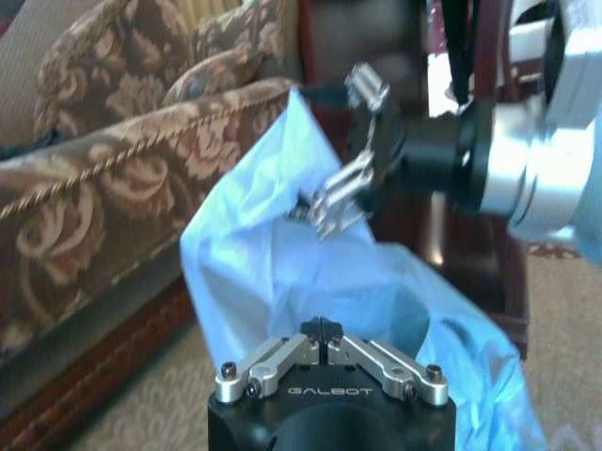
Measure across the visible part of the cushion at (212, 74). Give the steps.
Physical span ≈ 34.2 cm
Opposite edges: (173, 85), (260, 62)
Span in the image = sqrt((260 - 173)^2 + (85 - 62)^2) = 90 px
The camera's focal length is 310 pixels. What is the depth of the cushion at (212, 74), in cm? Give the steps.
Depth = focal length * physical span / span in the image = 310 * 34.2 / 90 = 117.8 cm
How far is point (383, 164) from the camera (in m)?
0.256
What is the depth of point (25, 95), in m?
1.164
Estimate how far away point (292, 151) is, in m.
0.269
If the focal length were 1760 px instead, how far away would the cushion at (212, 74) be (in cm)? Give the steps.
Depth = focal length * physical span / span in the image = 1760 * 34.2 / 90 = 668.8 cm
